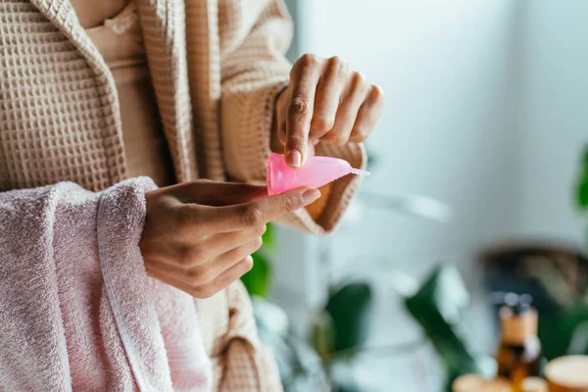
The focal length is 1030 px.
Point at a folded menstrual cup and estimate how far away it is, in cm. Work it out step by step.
Pixel: (306, 172)
Edge pixels: (268, 176), (367, 171)
Span in pixels = √((367 − 268)² + (176 − 171)²) = 99 px
Actual span ≈ 6.6 cm
Distance = focal length × actual span / span in pixels = 1030 × 6.6 / 99 = 68.7 cm
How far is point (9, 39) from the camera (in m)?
0.71
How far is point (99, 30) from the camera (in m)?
0.76
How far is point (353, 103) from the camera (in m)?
0.73
